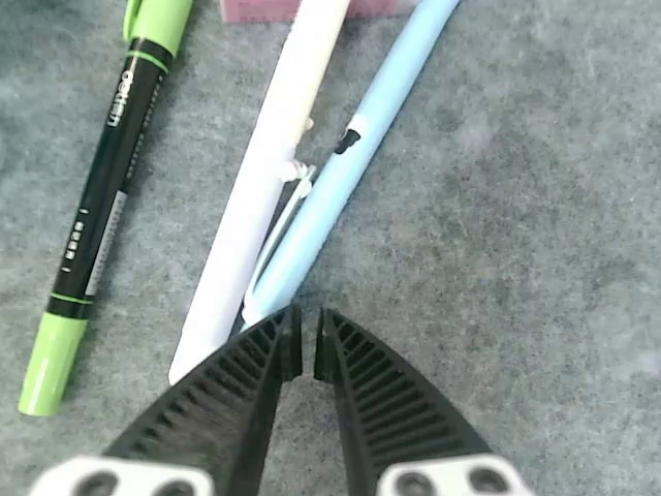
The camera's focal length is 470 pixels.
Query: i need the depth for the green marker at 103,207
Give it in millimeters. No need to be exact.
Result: 120 mm or so.
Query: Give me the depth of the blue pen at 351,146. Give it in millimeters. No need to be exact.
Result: I'd say 130 mm.
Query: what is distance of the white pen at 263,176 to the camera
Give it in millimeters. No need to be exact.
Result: Roughly 119 mm from the viewpoint.
